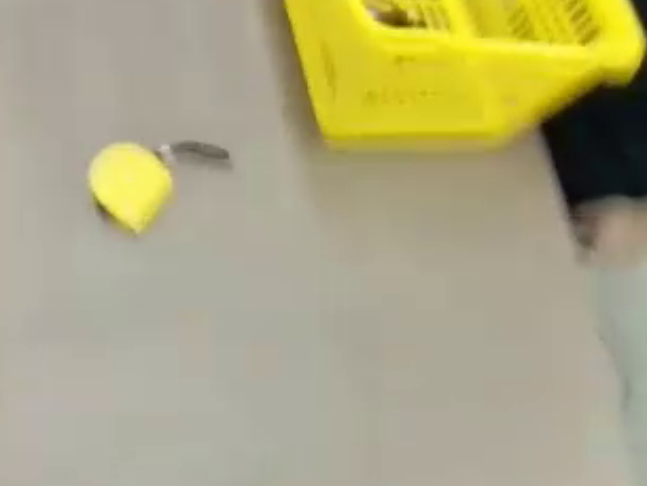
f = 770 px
The real-world distance between the spot at column 196, row 202 and the spot at column 342, row 397 is approximately 0.198 m.
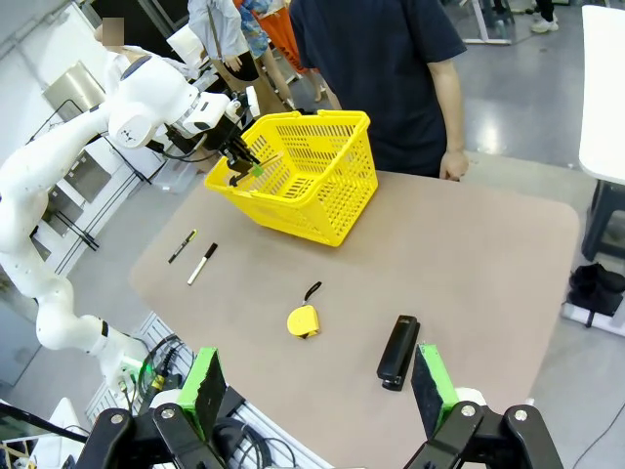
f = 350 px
The real-world distance between the spot at column 182, row 92 and the spot at column 371, row 366 is approximately 0.575 m.
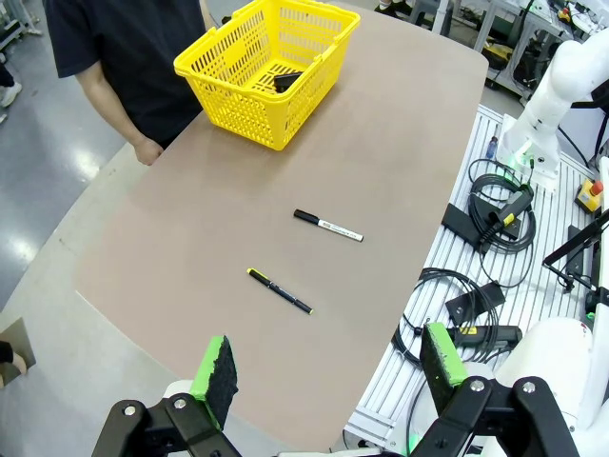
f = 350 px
The real-world distance between the spot at column 562, row 248 and the spot at column 98, row 200 is approximately 2.051 m.
